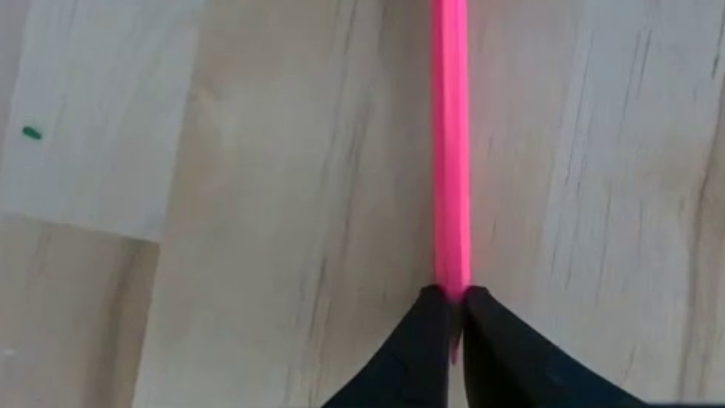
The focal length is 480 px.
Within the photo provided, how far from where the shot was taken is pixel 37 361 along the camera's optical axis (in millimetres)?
96

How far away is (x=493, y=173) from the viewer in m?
0.085

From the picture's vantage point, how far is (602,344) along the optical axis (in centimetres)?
8.2

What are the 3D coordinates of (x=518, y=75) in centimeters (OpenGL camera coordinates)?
(2.8, 2.3, -8.5)

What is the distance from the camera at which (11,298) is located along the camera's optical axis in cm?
9.9

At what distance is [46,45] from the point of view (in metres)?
0.099

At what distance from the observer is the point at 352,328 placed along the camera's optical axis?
0.084m

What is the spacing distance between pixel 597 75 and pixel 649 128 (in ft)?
0.043

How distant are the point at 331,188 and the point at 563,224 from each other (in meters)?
0.042

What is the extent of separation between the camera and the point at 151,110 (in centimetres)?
9.4

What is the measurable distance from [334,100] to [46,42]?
0.057 m

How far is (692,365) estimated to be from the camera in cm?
7.9

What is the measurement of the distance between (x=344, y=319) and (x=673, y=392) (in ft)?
0.200

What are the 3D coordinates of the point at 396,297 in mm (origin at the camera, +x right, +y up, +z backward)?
(6, -16, -83)

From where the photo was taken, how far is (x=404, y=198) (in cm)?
8.3

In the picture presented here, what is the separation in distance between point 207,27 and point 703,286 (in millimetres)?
102

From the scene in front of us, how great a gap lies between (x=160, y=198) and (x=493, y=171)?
60mm

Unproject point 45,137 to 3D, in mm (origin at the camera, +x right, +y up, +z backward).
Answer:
(-60, 12, -98)
